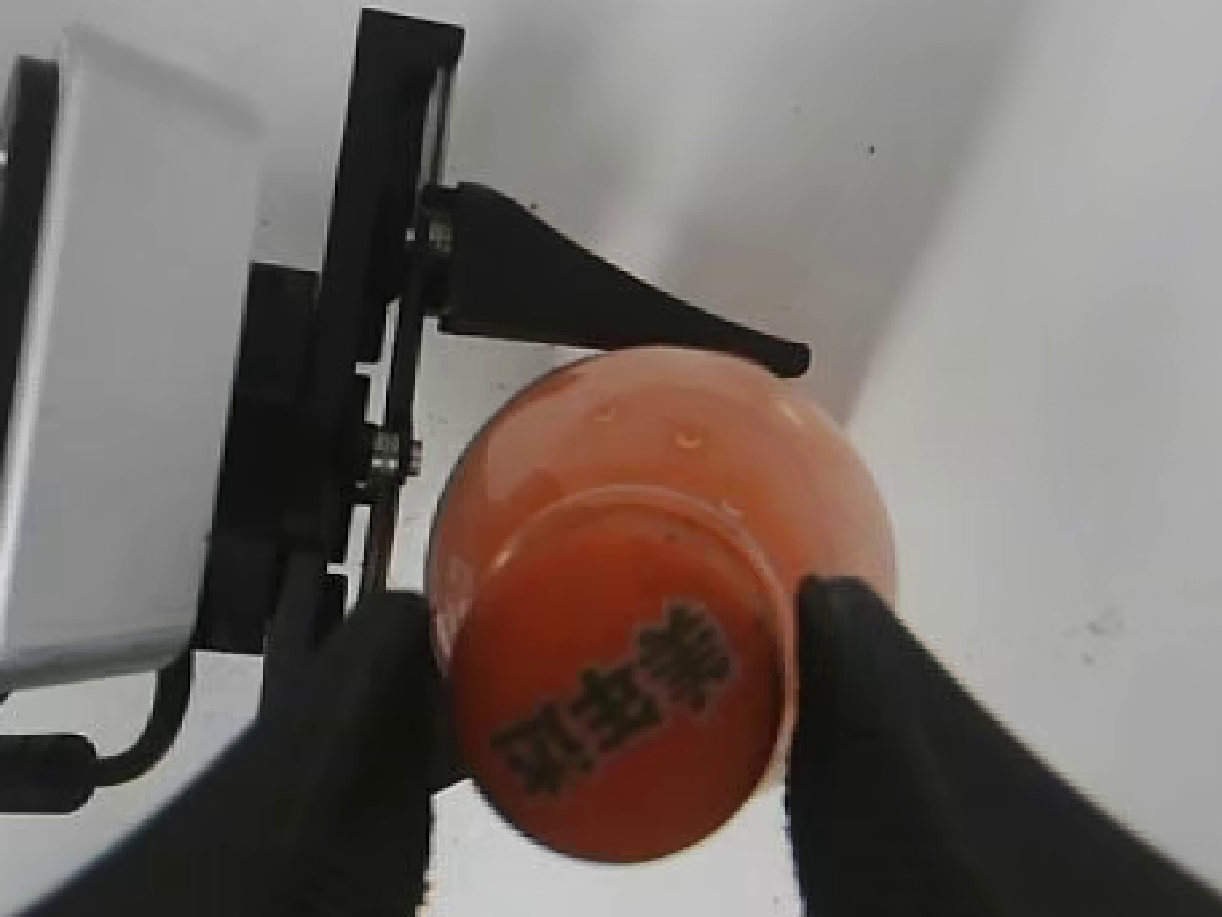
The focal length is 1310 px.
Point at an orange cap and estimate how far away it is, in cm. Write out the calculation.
Pixel: (615, 671)
Edge pixels: (616, 502), (616, 859)
Size in pixels = 859 - 502 = 357 px
Physical size: about 3.1 cm
Depth = focal length * physical size / size in pixels = 1310 * 3.1 / 357 = 11.4 cm
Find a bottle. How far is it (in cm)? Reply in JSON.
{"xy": [633, 518], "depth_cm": 11.5}
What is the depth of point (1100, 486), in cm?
34.5
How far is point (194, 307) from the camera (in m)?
0.159
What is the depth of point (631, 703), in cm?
11.4
